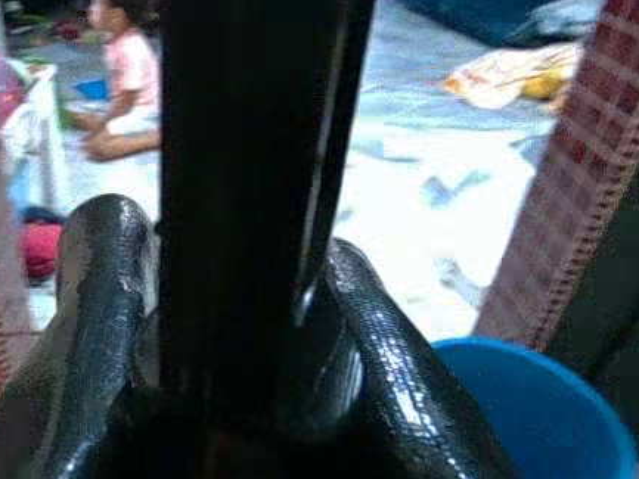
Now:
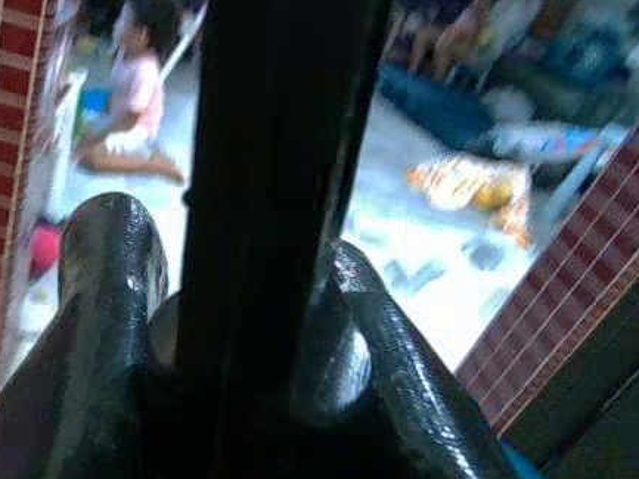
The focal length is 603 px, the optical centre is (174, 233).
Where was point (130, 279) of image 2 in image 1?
on the gripper
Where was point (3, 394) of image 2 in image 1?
on the gripper
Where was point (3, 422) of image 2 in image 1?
on the gripper
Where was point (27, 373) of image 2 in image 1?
on the gripper
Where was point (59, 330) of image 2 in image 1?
on the gripper
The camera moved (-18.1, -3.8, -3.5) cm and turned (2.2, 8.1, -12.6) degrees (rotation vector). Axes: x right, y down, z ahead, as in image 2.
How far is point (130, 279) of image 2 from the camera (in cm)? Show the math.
Match in image 1: it moves with the camera, so can't triangulate
Depth by eye: about 7.7 cm
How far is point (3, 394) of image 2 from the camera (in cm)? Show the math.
Match in image 1: it moves with the camera, so can't triangulate
Depth by eye: about 6.6 cm
